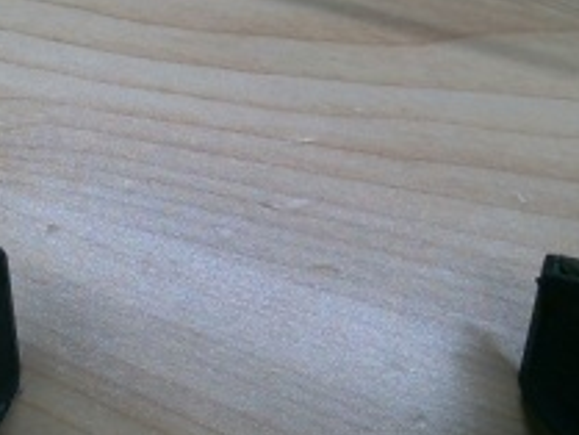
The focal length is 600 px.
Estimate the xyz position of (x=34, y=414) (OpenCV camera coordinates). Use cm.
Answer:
(-4.1, 3.1, 9.1)

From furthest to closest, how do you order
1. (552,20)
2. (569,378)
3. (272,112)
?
(552,20)
(272,112)
(569,378)

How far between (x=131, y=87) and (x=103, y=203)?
0.029 m

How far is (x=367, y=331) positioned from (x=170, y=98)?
2.46 inches

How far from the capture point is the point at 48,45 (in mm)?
131

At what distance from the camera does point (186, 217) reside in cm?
11.2

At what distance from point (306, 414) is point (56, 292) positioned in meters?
0.048

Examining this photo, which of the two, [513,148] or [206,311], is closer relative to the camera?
[206,311]

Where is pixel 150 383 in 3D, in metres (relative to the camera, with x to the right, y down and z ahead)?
(-0.023, 0.027, 0.095)

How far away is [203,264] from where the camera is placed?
10.8cm

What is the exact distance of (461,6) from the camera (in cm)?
14.9

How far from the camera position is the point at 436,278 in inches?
4.38

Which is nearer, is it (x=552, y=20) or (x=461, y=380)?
(x=461, y=380)

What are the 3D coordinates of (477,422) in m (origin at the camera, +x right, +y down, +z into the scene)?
(0.030, 0.033, 0.099)

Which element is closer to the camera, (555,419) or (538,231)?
(555,419)

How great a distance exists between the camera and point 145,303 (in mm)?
102

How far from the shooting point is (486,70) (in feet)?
0.455

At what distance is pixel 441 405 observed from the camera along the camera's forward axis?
9.9 centimetres

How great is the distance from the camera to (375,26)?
14.3 cm

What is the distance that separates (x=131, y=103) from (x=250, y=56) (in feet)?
0.093

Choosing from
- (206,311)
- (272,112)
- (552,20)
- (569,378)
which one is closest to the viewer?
(569,378)

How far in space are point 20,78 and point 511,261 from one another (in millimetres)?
105
